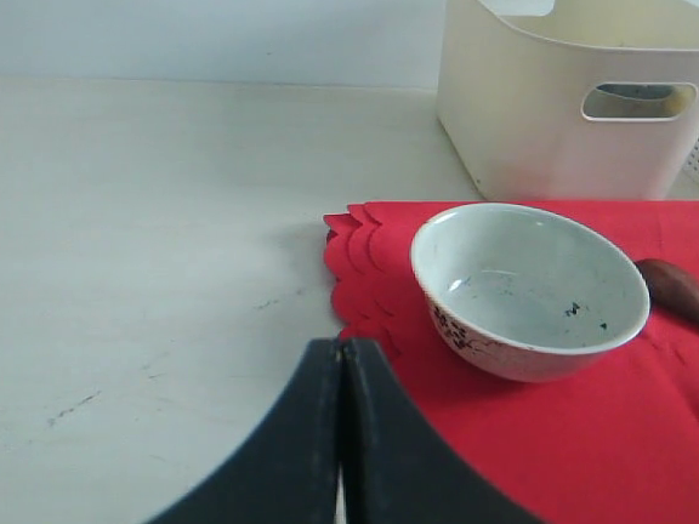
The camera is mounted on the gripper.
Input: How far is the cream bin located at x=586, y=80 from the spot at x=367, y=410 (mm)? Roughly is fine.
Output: 349 millimeters.
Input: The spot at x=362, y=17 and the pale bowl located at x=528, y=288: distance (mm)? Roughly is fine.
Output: 371 millimeters.
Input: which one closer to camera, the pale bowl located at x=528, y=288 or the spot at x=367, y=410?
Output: The spot at x=367, y=410.
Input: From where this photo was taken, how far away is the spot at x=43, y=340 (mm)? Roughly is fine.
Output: 350 millimeters.
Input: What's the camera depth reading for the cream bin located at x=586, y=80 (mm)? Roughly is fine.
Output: 375 millimeters.
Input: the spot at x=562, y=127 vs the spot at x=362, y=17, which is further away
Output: The spot at x=362, y=17.
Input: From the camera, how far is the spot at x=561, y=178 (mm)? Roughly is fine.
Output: 430 millimeters.
